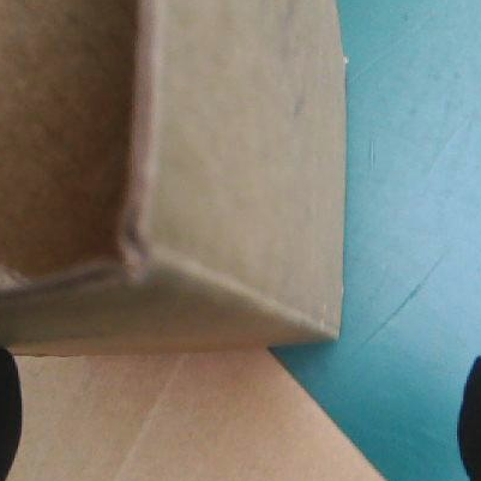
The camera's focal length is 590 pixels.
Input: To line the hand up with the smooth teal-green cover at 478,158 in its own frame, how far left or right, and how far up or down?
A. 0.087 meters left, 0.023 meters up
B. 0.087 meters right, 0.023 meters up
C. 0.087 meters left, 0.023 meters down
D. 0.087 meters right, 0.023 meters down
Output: B
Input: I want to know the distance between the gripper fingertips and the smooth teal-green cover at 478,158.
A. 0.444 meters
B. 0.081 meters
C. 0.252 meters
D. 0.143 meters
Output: D
